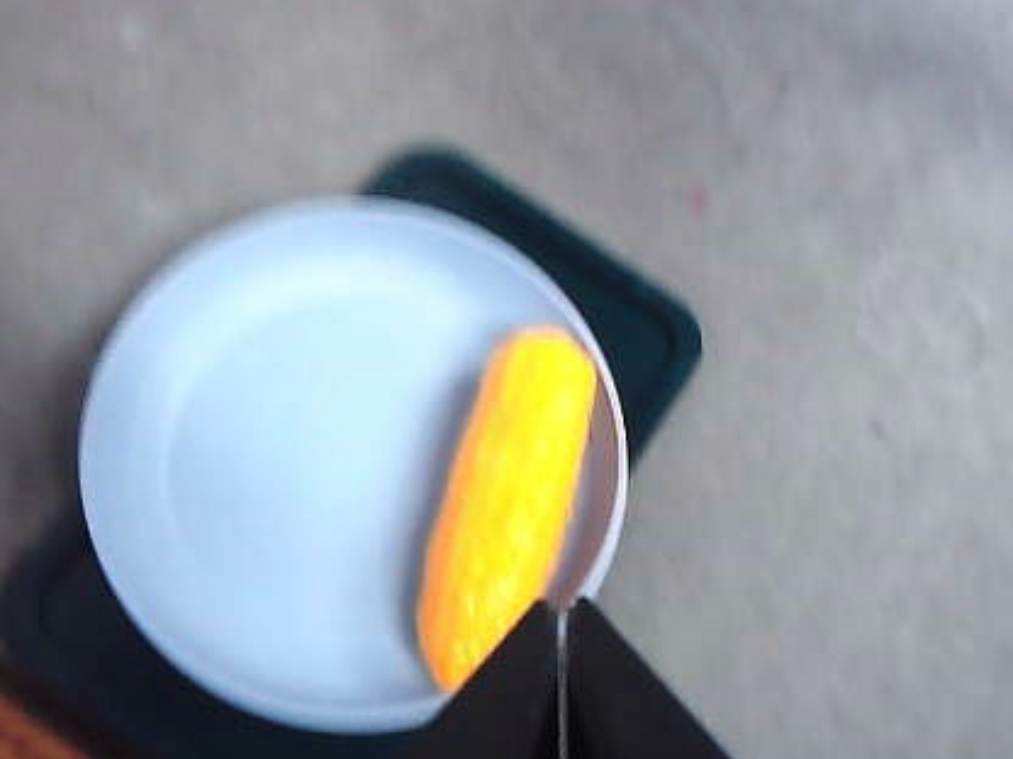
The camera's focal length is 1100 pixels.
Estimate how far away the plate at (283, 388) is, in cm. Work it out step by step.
True size ≈ 20.5 cm
Opposite edges: (131, 618), (560, 292)
Size in pixels = √((560 - 131)² + (618 - 292)²) = 539 px
Depth = focal length · true size / size in pixels = 1100 · 20.5 / 539 = 41.8 cm
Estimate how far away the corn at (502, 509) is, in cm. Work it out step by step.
True size ≈ 4.8 cm
Opposite edges: (443, 492), (562, 527)
Size in pixels = √((562 - 443)² + (527 - 492)²) = 124 px
Depth = focal length · true size / size in pixels = 1100 · 4.8 / 124 = 42.6 cm
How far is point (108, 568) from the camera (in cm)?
38.2
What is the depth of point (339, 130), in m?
0.518
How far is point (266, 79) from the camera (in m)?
0.522
